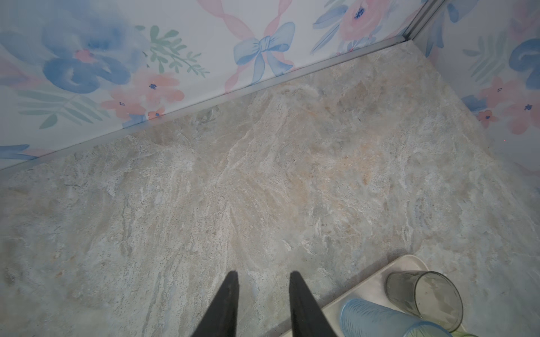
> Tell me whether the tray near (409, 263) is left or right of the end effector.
Right.
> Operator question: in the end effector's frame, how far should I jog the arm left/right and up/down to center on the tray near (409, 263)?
10.9 inches right and 8.9 inches down.
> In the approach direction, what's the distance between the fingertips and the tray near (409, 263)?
7.4 inches.
